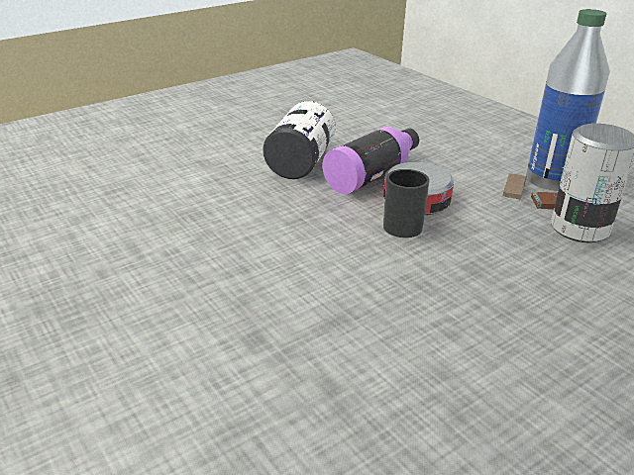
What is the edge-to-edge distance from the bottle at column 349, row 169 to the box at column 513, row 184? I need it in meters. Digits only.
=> 0.128
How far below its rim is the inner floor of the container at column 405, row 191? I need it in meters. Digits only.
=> 0.057
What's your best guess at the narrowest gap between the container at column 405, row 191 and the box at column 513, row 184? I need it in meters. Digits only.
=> 0.135
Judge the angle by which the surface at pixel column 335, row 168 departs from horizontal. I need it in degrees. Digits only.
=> 90
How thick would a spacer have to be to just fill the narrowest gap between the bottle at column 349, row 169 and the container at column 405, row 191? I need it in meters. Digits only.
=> 0.058
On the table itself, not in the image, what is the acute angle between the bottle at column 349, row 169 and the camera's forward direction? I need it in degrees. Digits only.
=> 43
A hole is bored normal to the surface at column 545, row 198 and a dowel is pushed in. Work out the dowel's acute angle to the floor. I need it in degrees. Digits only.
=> 89
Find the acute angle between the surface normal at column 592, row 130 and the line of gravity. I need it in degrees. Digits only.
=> 0
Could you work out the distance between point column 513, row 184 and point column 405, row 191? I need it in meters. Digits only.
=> 0.208
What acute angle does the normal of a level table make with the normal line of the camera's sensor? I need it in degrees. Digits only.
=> 58
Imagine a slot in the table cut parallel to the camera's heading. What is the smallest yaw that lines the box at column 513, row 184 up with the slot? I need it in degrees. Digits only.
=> 20
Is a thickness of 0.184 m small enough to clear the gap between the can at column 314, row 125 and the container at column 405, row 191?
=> No
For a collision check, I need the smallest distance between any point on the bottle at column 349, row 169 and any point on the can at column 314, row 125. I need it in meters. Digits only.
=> 0.011
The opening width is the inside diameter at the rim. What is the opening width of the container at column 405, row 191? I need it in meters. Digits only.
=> 0.042
